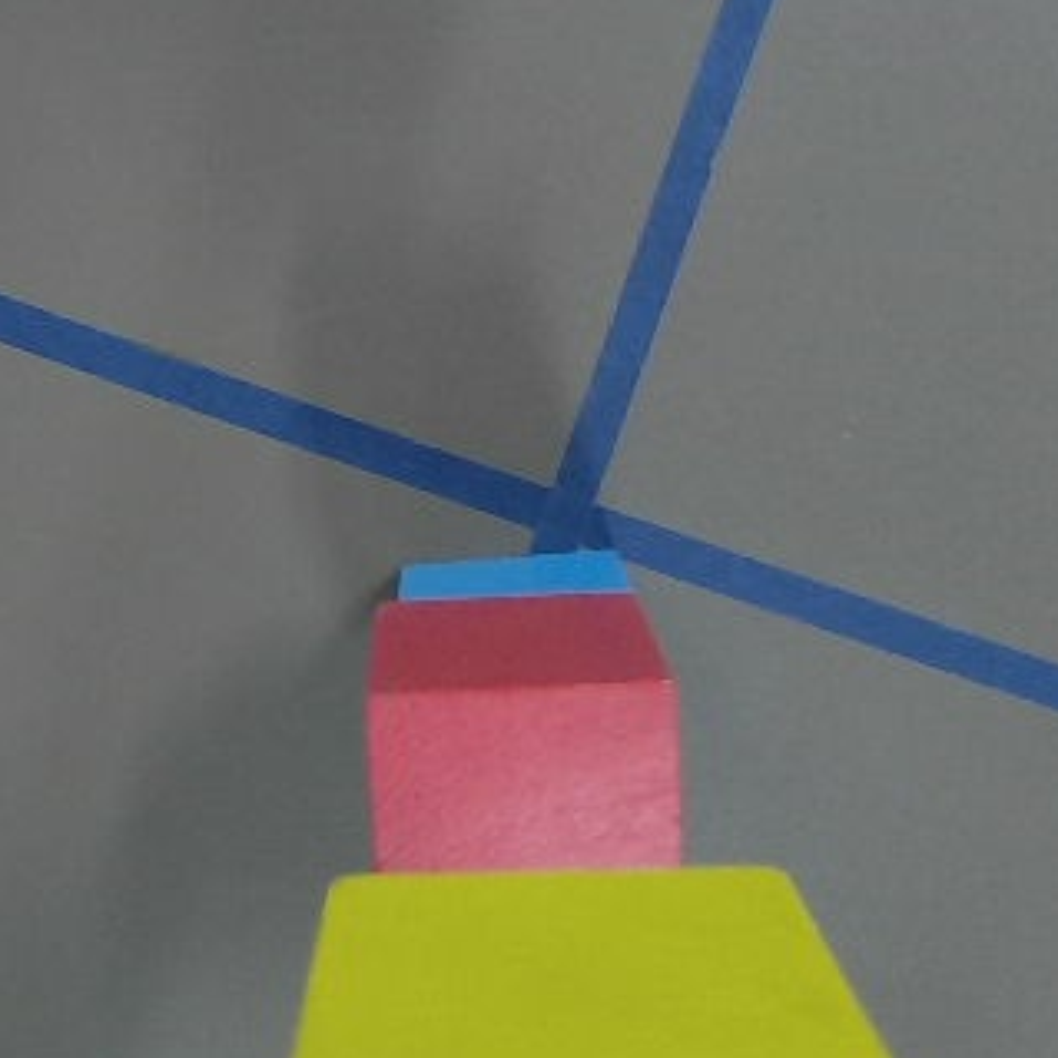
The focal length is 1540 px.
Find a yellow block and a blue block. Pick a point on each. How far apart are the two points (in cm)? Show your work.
Yellow block: at (492, 1013), depth: about 14.5 cm
Blue block: at (552, 572), depth: about 32.2 cm
Offset across the image: about 2.3 cm
Depth offset = 32.2 - 14.5 = 17.7 cm
Total distance = sqrt(offset across the image^2 + depth offset^2) = sqrt(2.3^2 + 17.7^2) = 17.8 cm
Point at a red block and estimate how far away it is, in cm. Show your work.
Pixel: (522, 724)
Edges: (369, 736), (674, 729)
Size in pixels = sqrt((674 - 369)^2 + (736 - 729)^2) = 305 px
Actual size: about 4.8 cm
Depth = focal length * actual size / size in pixels = 1540 * 4.8 / 305 = 24.2 cm
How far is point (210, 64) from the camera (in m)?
0.327
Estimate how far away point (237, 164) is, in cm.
33.0
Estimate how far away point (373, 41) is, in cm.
32.6
